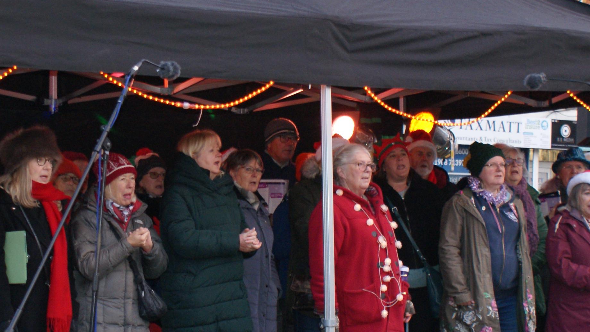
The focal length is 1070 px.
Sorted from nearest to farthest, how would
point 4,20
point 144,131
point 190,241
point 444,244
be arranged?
1. point 4,20
2. point 190,241
3. point 444,244
4. point 144,131

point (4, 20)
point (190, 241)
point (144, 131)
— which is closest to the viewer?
point (4, 20)

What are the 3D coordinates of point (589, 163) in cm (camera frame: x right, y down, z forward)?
(208, -2, 781)

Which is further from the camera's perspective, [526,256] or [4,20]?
[526,256]

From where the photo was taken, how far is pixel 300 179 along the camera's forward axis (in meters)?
6.88

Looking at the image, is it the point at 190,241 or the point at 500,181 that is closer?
the point at 190,241

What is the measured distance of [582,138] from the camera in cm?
984

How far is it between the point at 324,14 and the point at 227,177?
1.12 meters

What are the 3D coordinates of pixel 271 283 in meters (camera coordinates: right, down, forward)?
(-0.15, 0.72, 6.54)

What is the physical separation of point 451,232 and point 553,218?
0.86 m

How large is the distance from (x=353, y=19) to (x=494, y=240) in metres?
1.84

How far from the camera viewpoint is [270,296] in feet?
21.3

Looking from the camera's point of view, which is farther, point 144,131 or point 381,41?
point 144,131

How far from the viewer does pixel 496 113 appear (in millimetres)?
8740

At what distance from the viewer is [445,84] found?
18.8ft

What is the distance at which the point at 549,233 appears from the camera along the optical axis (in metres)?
6.96

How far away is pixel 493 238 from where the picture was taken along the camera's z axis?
657 centimetres

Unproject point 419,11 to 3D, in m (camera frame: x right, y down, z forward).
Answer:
(0.67, -0.84, 5.90)

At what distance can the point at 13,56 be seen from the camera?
15.4ft

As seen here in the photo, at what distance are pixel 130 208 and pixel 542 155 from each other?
53.5 feet

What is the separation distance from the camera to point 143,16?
4943mm

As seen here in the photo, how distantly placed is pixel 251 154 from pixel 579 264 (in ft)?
7.00

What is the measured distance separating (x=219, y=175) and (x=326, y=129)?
2.36 feet
